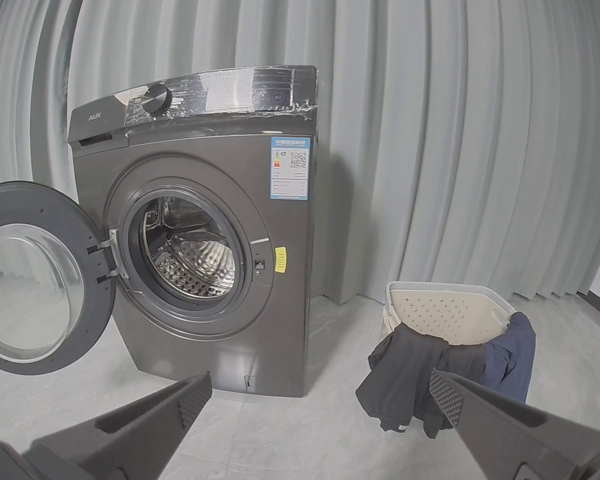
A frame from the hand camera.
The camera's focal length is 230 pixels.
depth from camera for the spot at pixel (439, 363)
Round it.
Depth: 41 cm.

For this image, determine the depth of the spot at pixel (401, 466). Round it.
41 cm.

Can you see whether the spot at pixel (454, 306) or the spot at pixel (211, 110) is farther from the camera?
My answer is the spot at pixel (454, 306).

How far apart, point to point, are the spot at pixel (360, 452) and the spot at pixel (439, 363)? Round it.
Straight line: 34 cm.

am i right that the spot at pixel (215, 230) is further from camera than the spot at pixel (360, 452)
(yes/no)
yes

